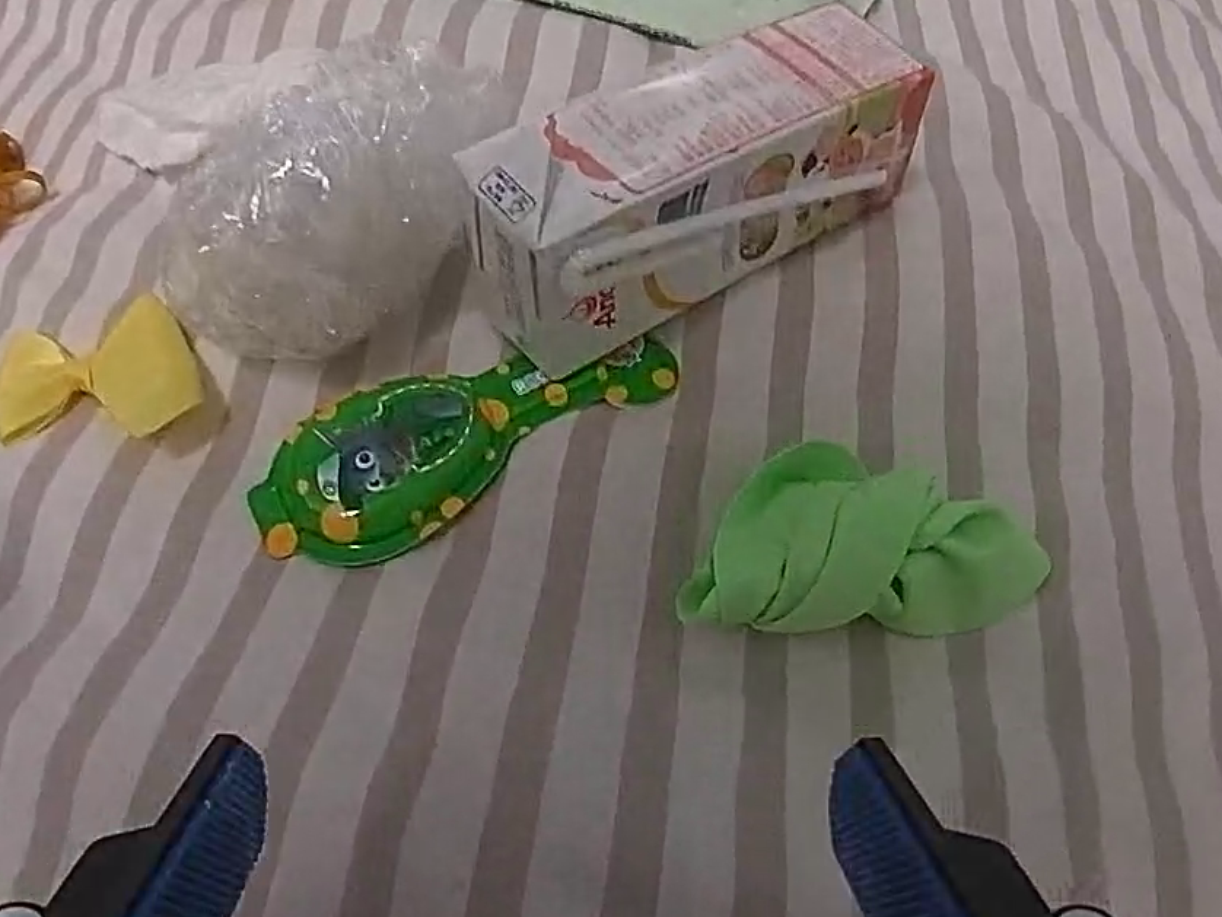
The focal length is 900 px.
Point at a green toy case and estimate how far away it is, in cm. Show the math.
Location: (433, 458)
Edges: (257, 532), (662, 338)
Apparent size = sqrt((662 - 257)^2 + (532 - 338)^2) = 449 px
Actual size: about 10.7 cm
Distance from the camera = focal length * actual size / apparent size = 900 * 10.7 / 449 = 21.4 cm
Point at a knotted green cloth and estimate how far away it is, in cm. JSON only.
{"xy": [856, 545], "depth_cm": 16.8}
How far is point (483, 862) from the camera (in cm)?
14.6
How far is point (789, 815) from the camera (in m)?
0.154
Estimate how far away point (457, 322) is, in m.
0.220
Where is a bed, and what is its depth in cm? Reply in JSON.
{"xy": [1206, 312], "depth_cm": 20.4}
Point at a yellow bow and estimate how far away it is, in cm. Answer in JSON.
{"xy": [98, 378], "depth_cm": 21.1}
